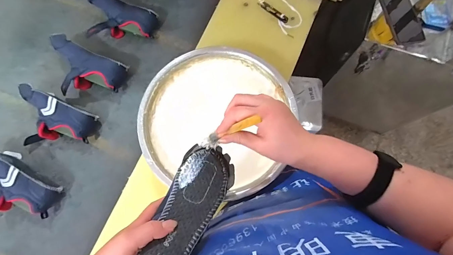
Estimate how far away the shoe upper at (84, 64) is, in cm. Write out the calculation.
Edge pixels: (50, 36), (124, 82)
Physical size: about 24.2 cm
Size in pixels = sqrt((124 - 50)^2 + (82 - 36)^2) = 87 px
Focal length: about 250 px
Distance from the camera = focal length * physical size / size in pixels = 250 * 24.2 / 87 = 69.5 cm
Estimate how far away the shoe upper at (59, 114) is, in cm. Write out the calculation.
Edge pixels: (18, 85), (100, 128)
Physical size: about 24.1 cm
Size in pixels = sqrt((100 - 18)^2 + (128 - 85)^2) = 93 px
Distance from the camera = focal length * physical size / size in pixels = 250 * 24.1 / 93 = 64.8 cm
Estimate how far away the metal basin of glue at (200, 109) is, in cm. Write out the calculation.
Edge pixels: (138, 114), (297, 114)
Physical size: about 37.7 cm
Size in pixels = 297 - 138 = 159 px
Distance from the camera = focal length * physical size / size in pixels = 250 * 37.7 / 159 = 59.3 cm
